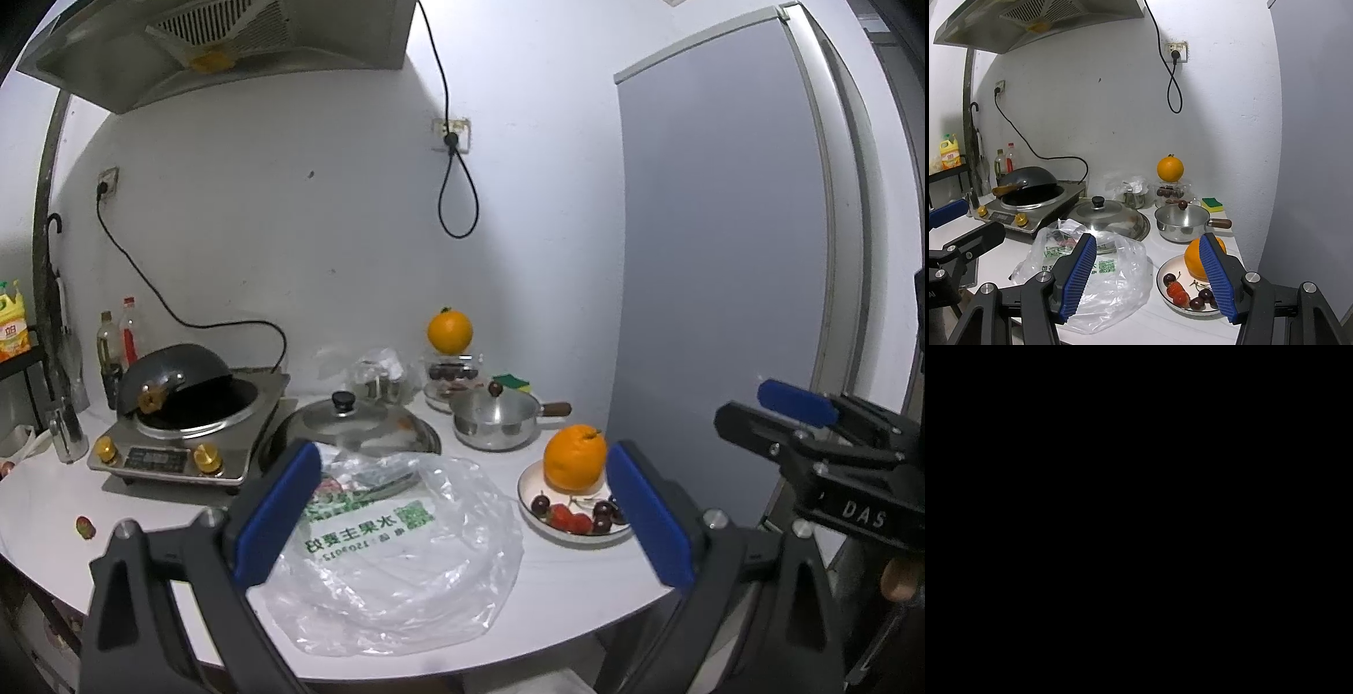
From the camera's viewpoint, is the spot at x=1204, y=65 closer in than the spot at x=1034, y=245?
no
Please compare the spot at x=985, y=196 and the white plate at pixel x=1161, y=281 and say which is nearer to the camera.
white plate at pixel x=1161, y=281
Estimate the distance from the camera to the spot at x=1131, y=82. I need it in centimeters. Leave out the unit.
81.7
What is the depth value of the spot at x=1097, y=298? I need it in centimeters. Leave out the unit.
32.7
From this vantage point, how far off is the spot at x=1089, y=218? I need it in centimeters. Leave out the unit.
60.7
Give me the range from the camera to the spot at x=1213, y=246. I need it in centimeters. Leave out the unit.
10.0
